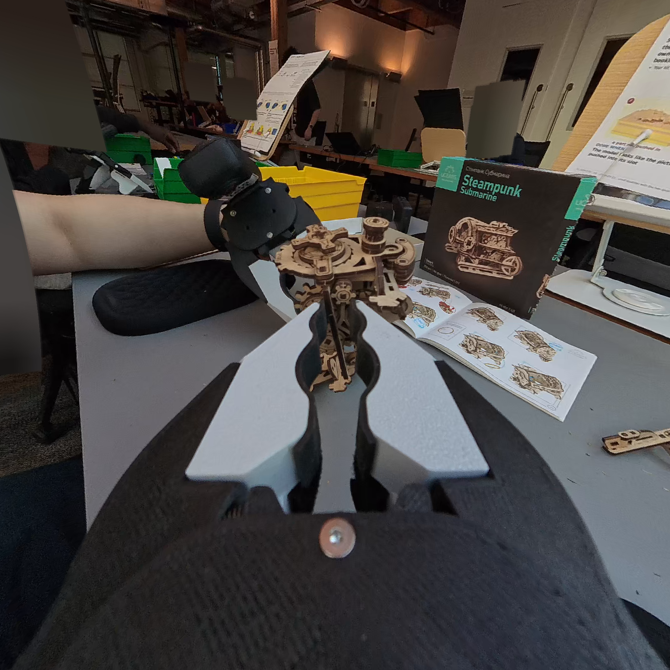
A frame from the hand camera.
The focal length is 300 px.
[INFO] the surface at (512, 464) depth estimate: 6.5 cm
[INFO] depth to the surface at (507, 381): 28.9 cm
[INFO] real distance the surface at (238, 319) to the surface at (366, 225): 24.6 cm
